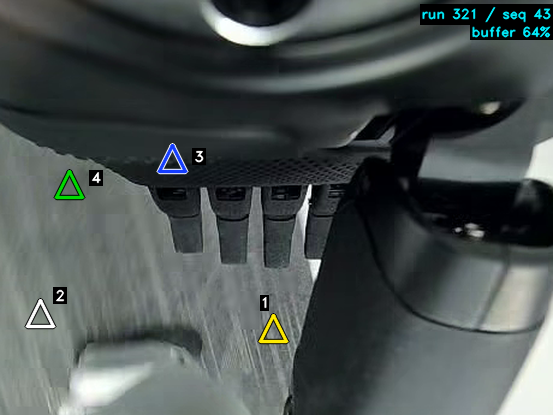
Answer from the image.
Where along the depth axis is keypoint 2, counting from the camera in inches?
20.4 in
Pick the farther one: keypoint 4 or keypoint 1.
keypoint 1
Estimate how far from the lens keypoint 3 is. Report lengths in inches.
2.6 in
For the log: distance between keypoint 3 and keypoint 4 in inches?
22.7 in
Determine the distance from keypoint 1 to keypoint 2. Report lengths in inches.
15.1 in
